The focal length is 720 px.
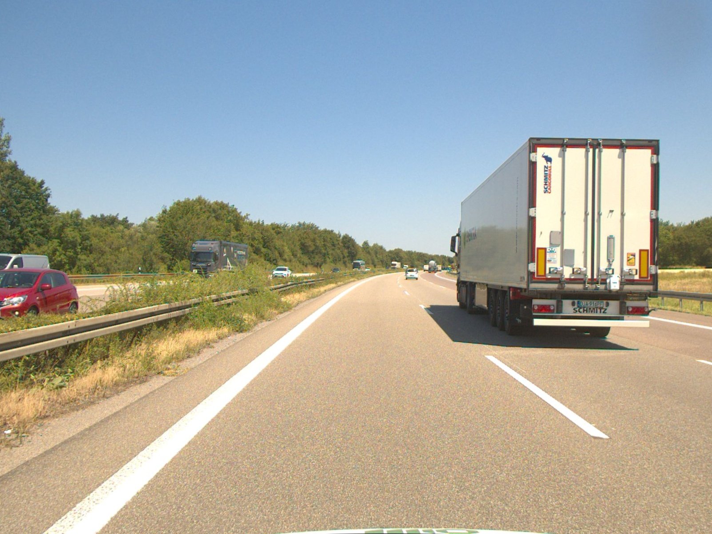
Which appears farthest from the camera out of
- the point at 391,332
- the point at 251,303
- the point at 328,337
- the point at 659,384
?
the point at 251,303

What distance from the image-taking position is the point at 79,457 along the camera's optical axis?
19.0 ft

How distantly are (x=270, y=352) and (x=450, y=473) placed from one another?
7.94 metres

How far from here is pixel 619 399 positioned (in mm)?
8447

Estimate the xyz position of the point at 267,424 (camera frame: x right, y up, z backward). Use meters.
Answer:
(-0.85, -1.45, -7.00)

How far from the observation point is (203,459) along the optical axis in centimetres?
580

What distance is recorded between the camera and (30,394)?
8.15 m

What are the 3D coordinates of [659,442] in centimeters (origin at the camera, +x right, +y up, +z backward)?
(276, -152, -643)

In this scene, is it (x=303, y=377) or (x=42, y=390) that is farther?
(x=303, y=377)

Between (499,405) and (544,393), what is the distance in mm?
1128

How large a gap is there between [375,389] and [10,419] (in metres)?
4.14

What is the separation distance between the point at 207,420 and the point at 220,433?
90 centimetres

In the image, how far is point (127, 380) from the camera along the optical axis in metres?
9.48

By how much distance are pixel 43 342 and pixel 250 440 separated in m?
4.09

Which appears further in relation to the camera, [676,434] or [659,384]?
[659,384]

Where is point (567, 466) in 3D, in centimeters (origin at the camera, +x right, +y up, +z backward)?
(168, -151, -565)

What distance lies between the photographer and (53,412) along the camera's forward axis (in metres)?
7.41

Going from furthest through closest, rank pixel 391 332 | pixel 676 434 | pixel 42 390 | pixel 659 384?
1. pixel 391 332
2. pixel 659 384
3. pixel 42 390
4. pixel 676 434

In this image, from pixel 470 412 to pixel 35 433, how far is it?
4239 millimetres

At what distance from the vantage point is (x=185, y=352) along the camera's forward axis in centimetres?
1236

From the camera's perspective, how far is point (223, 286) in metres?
19.7

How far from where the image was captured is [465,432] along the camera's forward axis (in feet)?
21.9

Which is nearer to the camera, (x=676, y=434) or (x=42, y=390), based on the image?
(x=676, y=434)
